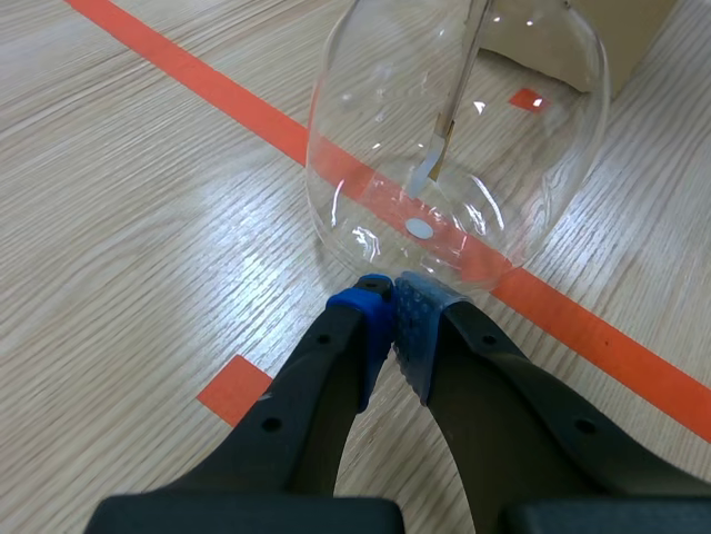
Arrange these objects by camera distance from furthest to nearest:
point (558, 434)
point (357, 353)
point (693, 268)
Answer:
point (693, 268), point (357, 353), point (558, 434)

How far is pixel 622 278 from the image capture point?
18.3 cm

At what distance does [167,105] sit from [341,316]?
177 mm

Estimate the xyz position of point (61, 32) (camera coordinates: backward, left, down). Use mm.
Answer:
(-243, 167, -137)

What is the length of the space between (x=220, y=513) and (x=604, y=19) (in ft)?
0.89

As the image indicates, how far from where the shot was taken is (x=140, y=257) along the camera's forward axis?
172mm

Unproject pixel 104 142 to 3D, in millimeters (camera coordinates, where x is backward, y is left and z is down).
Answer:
(-202, 119, -63)

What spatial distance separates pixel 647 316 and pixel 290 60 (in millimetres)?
219

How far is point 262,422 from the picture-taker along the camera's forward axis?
0.07m

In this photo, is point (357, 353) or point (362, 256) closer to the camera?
point (357, 353)

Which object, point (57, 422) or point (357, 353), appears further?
point (57, 422)

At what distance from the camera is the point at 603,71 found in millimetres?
235

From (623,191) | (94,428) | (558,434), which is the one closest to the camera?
(558,434)

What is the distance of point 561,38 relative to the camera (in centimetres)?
23.6

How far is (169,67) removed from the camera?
23.4 centimetres

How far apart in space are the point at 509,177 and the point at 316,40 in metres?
0.14

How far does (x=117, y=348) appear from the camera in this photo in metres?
0.15

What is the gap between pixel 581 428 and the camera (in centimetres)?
6.6

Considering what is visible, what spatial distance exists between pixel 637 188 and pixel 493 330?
6.68 inches

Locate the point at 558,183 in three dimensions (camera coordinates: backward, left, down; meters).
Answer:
(-0.210, -0.096, -0.045)

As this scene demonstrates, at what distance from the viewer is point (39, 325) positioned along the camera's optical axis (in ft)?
0.51

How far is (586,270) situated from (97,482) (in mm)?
195

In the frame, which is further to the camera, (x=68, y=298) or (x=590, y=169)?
(x=590, y=169)
